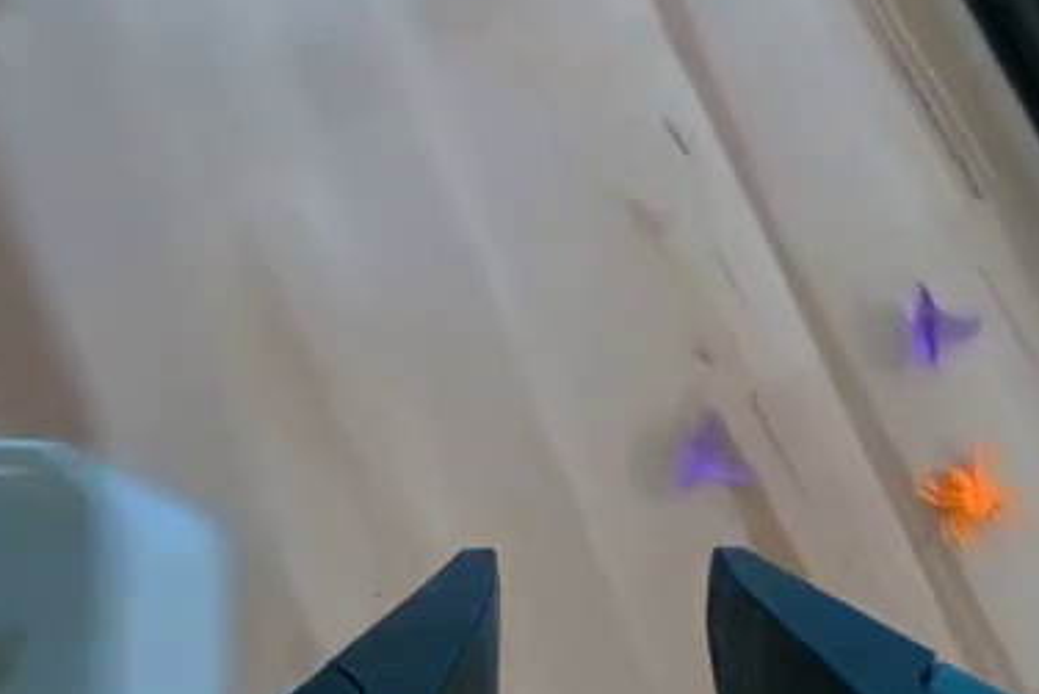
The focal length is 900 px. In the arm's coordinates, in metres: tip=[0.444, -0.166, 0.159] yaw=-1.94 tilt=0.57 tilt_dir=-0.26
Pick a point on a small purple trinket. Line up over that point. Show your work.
Small purple trinket: at (940, 330)
Spot straight below the gripper: (605, 604)
Offset right in the picture ≈ 0.106 m
Offset up in the picture ≈ 0.085 m
Picture right, in the arm's axes = (cos(yaw), sin(yaw)) = (cos(-1.94), sin(-1.94)) = (-0.361, -0.933)
Picture up, in the arm's axes = (-sin(yaw), cos(yaw)) = (0.933, -0.361)
Move = offset right × picture right + offset up × picture up = 0.106 × (-0.361, -0.933) + 0.085 × (0.933, -0.361) = (0.041, -0.130) m
Target = tip + move = (0.444, -0.166) + (0.041, -0.130) = (0.485, -0.296) m
Length of the move = √(0.041² + (-0.130)²) = 0.136 m
Lined up before moving (within 0.02 m)? 0.136 ≥ 0.02, so no
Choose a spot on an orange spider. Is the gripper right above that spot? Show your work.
Orange spider: at (965, 496)
Spot straight below the gripper: (605, 604)
Offset right in the picture ≈ 0.110 m
Offset up in the picture ≈ 0.033 m
Picture right, in the arm's axes = (cos(yaw), sin(yaw)) = (cos(-1.94), sin(-1.94)) = (-0.361, -0.933)
Picture up, in the arm's axes = (-sin(yaw), cos(yaw)) = (0.933, -0.361)
Move = offset right × picture right + offset up × picture up = 0.110 × (-0.361, -0.933) + 0.033 × (0.933, -0.361) = (-0.009, -0.115) m
Target = tip + move = (0.444, -0.166) + (-0.009, -0.115) = (0.435, -0.281) m
Length of the move = √((-0.009)² + (-0.115)²) = 0.115 m
Lined up (within 0.02 m)? 0.115 ≥ 0.02, so no
